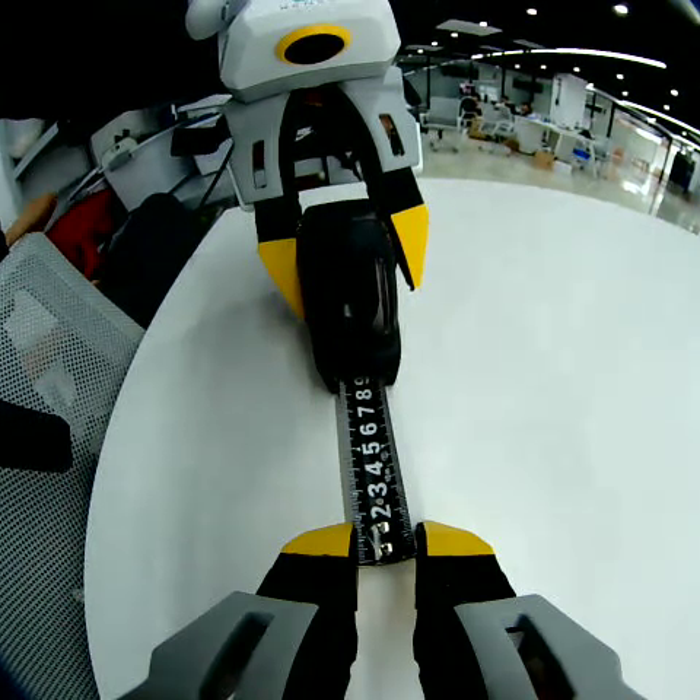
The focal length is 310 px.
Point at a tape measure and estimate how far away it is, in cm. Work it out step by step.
Position in the image: (374, 484)
Edges: (342, 476), (398, 466)
Size in pixels = √((398 − 342)² + (476 − 466)²) = 57 px
Physical size ≈ 2.5 cm
Depth = focal length × physical size ÷ size in pixels = 310 × 2.5 ÷ 57 = 13.6 cm
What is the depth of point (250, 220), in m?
0.356
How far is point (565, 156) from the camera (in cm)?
281.1
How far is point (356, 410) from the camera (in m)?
0.153
